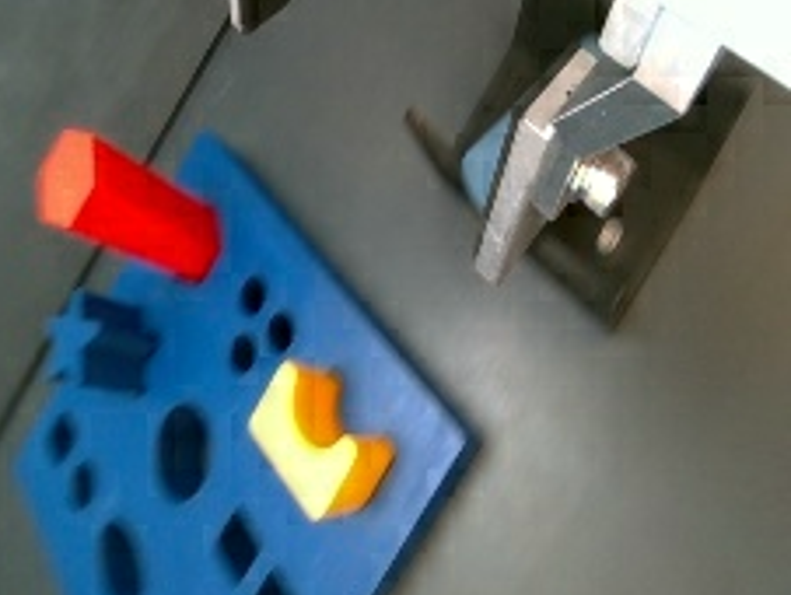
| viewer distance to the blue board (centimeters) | 32.1 |
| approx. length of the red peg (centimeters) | 10.5 |
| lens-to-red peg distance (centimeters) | 26.2 |
